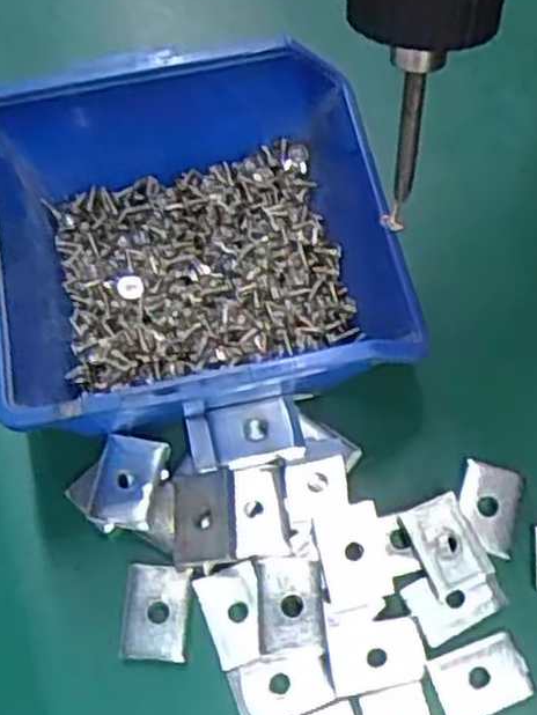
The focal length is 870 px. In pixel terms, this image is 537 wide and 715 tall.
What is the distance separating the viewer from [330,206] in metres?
0.298

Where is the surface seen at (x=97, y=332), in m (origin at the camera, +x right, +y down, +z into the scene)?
(-0.057, -0.008, 0.294)

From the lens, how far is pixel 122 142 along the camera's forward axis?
0.968 ft

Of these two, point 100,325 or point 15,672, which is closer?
point 15,672

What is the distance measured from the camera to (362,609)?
26.1cm

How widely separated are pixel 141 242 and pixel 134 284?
19 mm

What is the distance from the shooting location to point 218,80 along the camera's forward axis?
0.918ft

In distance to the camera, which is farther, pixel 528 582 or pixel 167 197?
pixel 167 197

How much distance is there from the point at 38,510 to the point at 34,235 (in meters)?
0.092

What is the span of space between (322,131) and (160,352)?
0.319 feet

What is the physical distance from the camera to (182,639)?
262mm

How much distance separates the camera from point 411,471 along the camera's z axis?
0.283m

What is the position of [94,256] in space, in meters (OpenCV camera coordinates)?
(-0.060, -0.035, 0.304)

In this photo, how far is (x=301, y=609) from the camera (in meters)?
0.260

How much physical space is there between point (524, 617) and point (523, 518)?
3.0cm

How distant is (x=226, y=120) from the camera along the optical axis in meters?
0.295

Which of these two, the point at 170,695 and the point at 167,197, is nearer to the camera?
the point at 170,695

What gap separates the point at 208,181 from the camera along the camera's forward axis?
30.7cm

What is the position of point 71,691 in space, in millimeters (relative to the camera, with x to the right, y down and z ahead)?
(-58, 98, 259)

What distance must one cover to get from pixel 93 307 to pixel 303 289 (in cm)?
7.4

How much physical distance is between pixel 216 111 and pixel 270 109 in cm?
1.8
